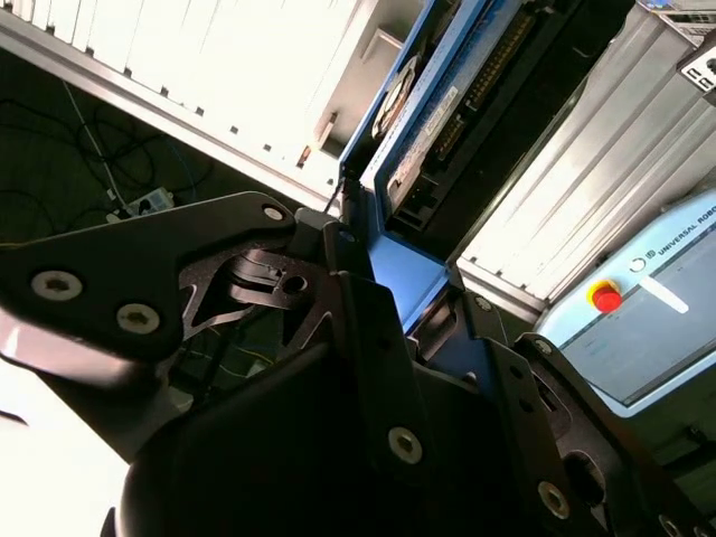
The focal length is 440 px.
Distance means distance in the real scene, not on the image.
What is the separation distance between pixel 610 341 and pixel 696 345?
11.3 centimetres

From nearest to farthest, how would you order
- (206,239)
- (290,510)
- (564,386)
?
(290,510), (206,239), (564,386)

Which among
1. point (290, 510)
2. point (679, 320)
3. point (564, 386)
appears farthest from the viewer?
point (679, 320)

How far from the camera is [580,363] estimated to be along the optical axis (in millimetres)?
577

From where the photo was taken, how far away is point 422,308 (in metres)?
0.136

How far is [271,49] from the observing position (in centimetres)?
43.8

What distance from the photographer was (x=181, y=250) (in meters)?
0.084

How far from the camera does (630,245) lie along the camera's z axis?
1.622 ft

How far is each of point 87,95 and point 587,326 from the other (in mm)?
1404

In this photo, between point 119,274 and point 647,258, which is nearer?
point 119,274

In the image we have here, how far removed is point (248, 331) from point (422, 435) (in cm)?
158.8

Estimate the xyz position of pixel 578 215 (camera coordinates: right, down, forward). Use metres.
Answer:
(0.260, -0.059, 0.514)

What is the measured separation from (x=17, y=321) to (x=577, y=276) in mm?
592

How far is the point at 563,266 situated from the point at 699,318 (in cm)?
17.8

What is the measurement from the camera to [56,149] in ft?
4.400

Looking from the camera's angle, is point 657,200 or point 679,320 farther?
point 679,320

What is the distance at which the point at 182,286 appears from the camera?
0.085 metres

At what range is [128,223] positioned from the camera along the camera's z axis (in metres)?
0.084

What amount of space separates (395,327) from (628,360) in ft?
1.988

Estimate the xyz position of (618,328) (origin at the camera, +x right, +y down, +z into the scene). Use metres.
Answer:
(0.327, 0.078, 0.548)

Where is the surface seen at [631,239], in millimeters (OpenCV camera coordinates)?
(311, -30, 495)

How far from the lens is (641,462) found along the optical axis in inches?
3.71

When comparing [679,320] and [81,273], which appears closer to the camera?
[81,273]
